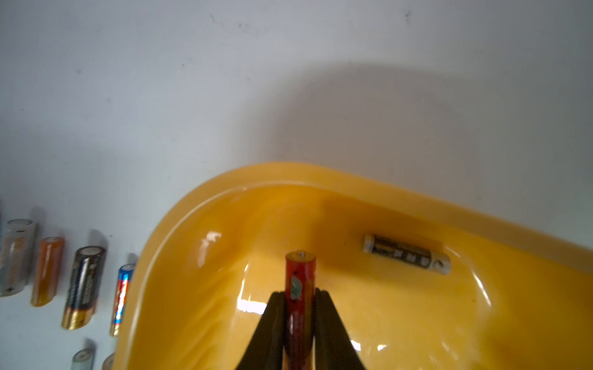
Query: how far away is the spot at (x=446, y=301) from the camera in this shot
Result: 10.9 centimetres.
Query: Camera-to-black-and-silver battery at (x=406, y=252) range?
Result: 10.4 centimetres.
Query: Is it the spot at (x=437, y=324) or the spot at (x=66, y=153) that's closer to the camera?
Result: The spot at (x=437, y=324).
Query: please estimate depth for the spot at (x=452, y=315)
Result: 10.9 centimetres.
